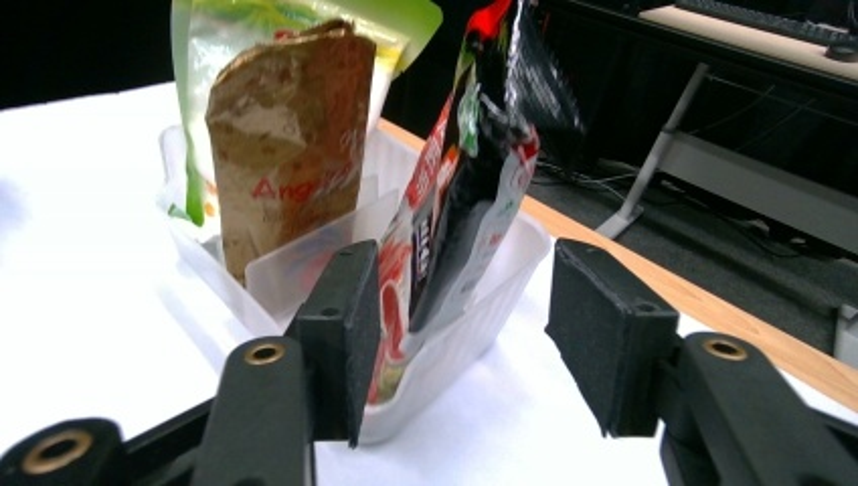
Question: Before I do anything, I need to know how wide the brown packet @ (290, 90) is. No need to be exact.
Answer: Best guess: 8 cm.

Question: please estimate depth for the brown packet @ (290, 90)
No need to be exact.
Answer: That's 20 cm.

